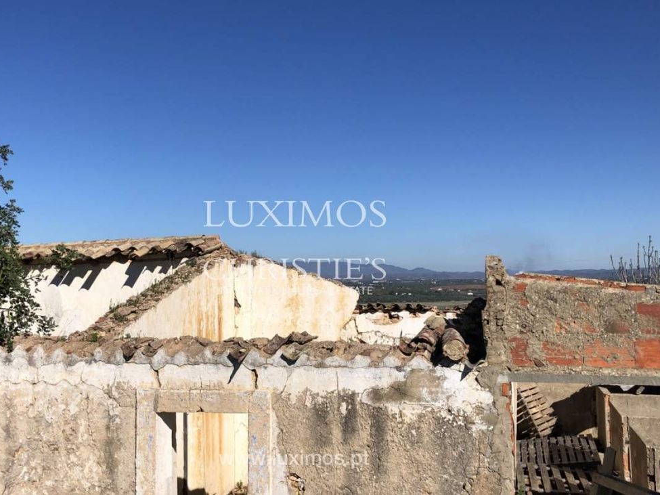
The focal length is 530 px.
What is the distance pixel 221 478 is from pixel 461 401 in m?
5.54

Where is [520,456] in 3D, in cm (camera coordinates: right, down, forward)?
(437, 480, 1255)

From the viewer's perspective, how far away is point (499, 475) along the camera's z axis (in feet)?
16.8

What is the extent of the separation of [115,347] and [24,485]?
6.30 feet

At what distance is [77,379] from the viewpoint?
19.0ft

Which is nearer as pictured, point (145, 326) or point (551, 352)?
point (551, 352)

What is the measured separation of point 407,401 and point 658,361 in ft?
7.66

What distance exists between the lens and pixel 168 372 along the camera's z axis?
223 inches

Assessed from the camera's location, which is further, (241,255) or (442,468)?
(241,255)

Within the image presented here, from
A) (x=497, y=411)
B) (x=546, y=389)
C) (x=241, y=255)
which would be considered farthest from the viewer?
(x=546, y=389)

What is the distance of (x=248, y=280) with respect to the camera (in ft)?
33.5

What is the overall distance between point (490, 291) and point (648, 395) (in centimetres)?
891

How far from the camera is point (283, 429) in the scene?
552 centimetres

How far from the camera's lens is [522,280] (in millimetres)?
5282

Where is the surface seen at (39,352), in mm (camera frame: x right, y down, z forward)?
(-3330, 1204, 5885)

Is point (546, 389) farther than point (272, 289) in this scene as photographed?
Yes

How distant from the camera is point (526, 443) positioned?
13194mm

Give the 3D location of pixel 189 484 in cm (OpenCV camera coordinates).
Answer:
(-212, 358, 791)

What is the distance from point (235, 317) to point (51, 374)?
4446 millimetres

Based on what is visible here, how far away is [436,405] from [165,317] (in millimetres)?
4446

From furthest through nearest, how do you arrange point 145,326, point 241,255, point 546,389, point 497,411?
point 546,389 > point 241,255 > point 145,326 > point 497,411

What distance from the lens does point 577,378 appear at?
5.15 metres

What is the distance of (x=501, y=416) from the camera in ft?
16.8
